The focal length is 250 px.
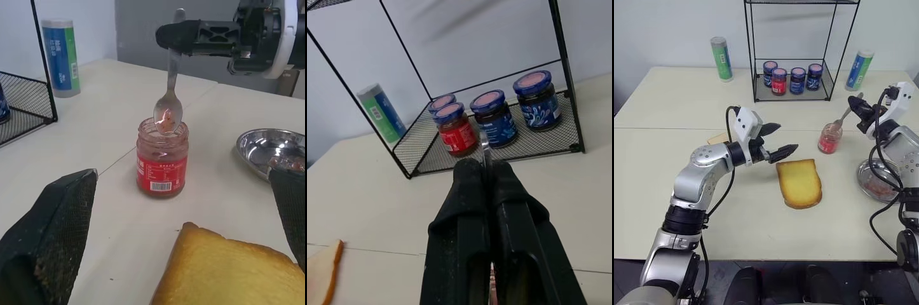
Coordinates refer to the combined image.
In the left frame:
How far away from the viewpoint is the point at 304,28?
7.55 inches

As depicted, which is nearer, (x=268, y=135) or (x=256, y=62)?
(x=256, y=62)

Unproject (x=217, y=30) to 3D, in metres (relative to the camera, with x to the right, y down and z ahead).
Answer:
(0.055, -0.103, 0.209)

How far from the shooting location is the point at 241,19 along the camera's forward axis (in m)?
0.20

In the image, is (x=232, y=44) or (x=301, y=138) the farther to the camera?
(x=301, y=138)

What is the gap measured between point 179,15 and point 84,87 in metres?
0.41

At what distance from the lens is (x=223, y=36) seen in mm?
209

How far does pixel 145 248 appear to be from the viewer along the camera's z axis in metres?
0.23

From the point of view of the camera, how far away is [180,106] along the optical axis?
24.4 cm

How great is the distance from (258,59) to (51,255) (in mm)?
210

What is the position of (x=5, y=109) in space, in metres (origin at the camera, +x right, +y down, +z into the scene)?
(-0.243, -0.072, 0.423)

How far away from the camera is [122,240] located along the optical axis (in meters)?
0.23

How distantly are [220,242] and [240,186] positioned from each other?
0.11 metres

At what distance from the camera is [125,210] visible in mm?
267

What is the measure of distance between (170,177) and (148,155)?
34 mm

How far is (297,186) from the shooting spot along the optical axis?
7.9 centimetres

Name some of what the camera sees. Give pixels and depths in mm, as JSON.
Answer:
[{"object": "spoon", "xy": [169, 102], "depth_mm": 237}]

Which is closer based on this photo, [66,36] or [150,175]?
[150,175]
